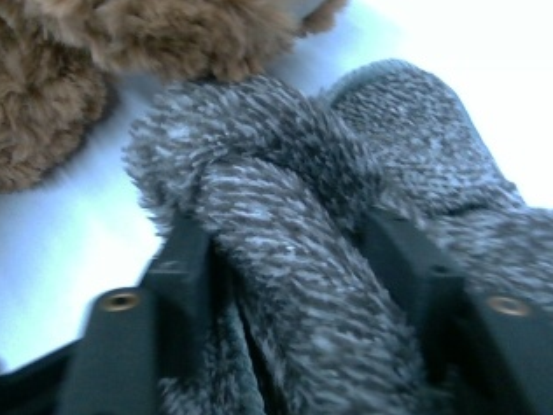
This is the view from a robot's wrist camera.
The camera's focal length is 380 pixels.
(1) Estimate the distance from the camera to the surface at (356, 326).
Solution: 0.069 meters.
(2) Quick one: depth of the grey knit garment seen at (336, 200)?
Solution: 0.099 meters.
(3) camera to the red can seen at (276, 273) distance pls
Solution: I don't see any red can in this image.
